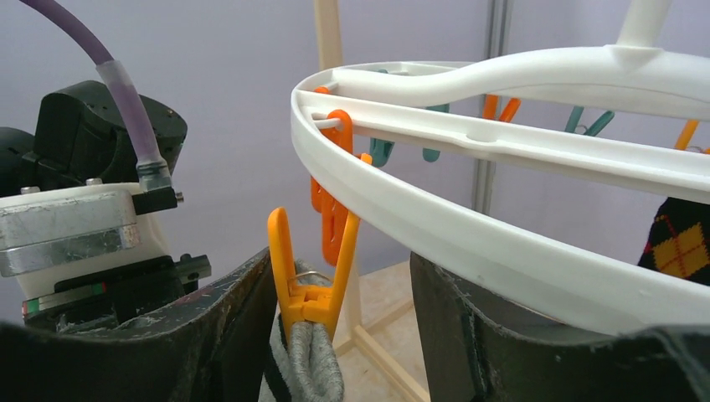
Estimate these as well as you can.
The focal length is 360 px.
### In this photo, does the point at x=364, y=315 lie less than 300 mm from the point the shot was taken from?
Nope

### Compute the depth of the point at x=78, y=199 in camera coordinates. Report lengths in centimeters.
13.1 cm

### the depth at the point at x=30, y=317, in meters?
0.151 m

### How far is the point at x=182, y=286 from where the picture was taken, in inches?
7.2 in

